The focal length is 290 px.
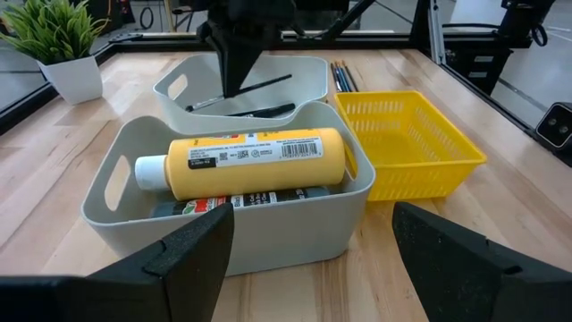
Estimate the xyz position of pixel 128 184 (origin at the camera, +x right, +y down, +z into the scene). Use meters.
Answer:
(-0.130, 0.017, 0.234)

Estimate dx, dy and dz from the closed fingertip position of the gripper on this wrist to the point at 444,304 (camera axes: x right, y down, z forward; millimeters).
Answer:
(32, 19, -32)

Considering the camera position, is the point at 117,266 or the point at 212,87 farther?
the point at 212,87

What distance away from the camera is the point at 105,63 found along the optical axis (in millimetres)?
622

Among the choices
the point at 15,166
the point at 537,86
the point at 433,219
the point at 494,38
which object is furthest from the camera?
the point at 537,86

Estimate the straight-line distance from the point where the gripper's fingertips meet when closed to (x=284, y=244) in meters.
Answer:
0.111

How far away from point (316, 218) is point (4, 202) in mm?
325

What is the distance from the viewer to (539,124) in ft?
1.258

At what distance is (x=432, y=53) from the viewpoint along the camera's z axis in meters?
0.637

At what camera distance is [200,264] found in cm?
7.6

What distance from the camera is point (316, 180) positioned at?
0.235 meters

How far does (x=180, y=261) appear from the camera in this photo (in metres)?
0.065

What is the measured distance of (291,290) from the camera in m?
0.221

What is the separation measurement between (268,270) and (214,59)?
31.1cm

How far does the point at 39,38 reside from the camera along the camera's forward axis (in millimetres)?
398

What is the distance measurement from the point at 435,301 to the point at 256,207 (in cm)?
11.7

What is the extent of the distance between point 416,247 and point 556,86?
294.1cm

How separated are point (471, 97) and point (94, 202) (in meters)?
0.557

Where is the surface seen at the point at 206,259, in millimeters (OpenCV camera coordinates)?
(-23, 26, 79)

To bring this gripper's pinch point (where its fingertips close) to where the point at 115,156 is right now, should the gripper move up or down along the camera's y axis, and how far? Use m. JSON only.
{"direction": "up", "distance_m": 0.026}

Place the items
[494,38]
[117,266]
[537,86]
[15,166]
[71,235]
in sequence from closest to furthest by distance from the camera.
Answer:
[117,266] < [71,235] < [15,166] < [494,38] < [537,86]

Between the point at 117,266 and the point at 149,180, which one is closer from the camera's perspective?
the point at 117,266

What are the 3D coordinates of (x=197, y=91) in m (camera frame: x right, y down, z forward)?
(-0.132, -0.105, 0.418)

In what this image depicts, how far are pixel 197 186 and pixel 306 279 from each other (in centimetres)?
11.1

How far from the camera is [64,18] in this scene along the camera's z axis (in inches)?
16.09

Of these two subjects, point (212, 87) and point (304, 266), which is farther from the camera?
point (212, 87)

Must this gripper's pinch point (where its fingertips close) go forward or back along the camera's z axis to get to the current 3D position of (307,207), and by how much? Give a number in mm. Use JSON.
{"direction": "forward", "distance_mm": 79}
